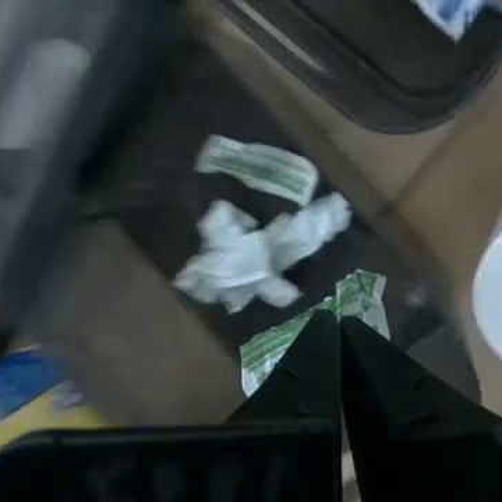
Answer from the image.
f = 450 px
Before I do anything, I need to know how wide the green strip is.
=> ~2.2 cm
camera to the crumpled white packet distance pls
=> ~22.9 cm
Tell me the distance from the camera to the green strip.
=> ~21.8 cm
